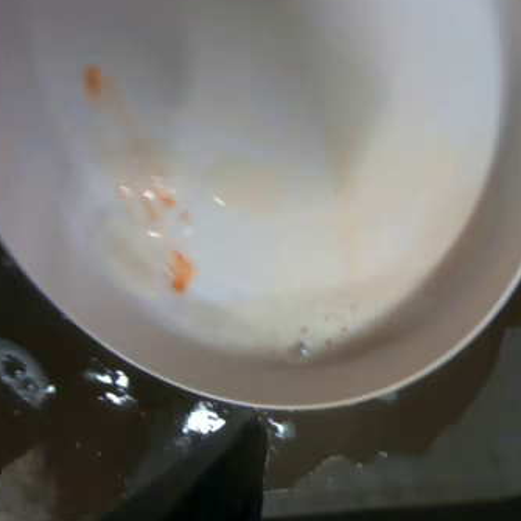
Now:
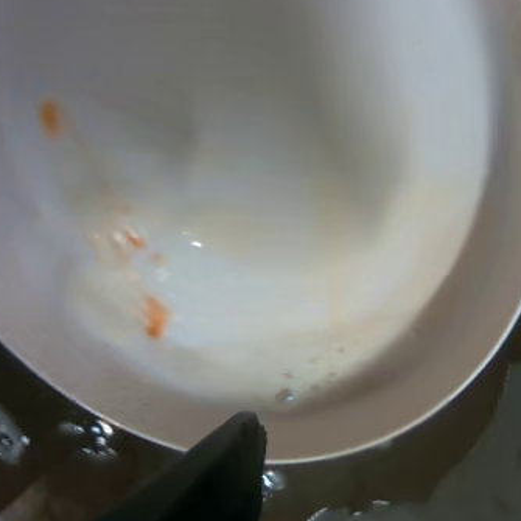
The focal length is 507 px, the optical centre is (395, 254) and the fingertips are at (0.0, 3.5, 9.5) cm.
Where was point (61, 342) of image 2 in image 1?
[91, 293]
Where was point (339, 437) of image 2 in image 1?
[346, 388]
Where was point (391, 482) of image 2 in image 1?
[392, 433]
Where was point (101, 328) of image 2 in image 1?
[130, 282]
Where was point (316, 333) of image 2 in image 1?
[330, 291]
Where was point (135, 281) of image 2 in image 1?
[163, 237]
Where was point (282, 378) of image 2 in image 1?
[297, 333]
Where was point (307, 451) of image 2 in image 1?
[316, 400]
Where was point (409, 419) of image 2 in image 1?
[412, 373]
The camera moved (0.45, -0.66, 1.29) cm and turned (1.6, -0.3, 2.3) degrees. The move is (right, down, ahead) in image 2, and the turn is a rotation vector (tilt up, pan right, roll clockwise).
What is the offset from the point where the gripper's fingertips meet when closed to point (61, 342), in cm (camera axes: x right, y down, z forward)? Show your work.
In image 1: (91, 293)
Lens distortion: small
Corrected for the turn = (91, 293) rotated by (-1.6, 0.3, -2.3) degrees = (96, 319)
Parallax in x = 96 − 61 = 35 px
Pixels from centre = 96 − 395 = -299 px
Depth = (focal length × move right − pixels from centre × move ahead) / parallax = (507 × 0.45 − (-299) × 1.29) / 35 = (228.15 − (-385.71)) / 35 = 613.86 / 35 = 17.5 cm
Right of the camera ≈ -11.7 cm
Down from the camera ≈ 3.1 cm
From the fingertips = (right, down, depth) − fingertips = (-11.7, 3.1, 17.5) − (0.0, 3.5, 9.5) = (-11.7, -0.4, 8.0) cm
Is that point where the fingertips would close? no
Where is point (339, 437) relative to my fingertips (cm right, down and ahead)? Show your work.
In image 1: (346, 388)
Lens distortion: small
Corrected for the turn = (346, 388) rotated by (-1.6, 0.3, -2.3) degrees = (354, 405)
Parallax in y = 405 − 437 = -32 px
Pixels from centre = 405 − 254 = 151 px
Depth = (focal length × move down − pixels from centre × move ahead) / parallax = (507 × (-0.66) − 151 × 1.29) / (-32) = (-334.62 − 194.79) / (-32) = -529.41 / (-32) = 16.5 cm
Right of the camera = (x − centre x) × depth / focal length = (339 − 395) × 16.5 / 507 = -1.8 cm
Down from the camera = (y − centre y) × depth / focal length = (437 − 254) × 16.5 / 507 = 6.0 cm
From the fingertips = (right, down, depth) − fingertips = (-1.8, 6.0, 16.5) − (0.0, 3.5, 9.5) = (-1.8, 2.5, 7.0) cm
Is that point where the fingertips would close? no
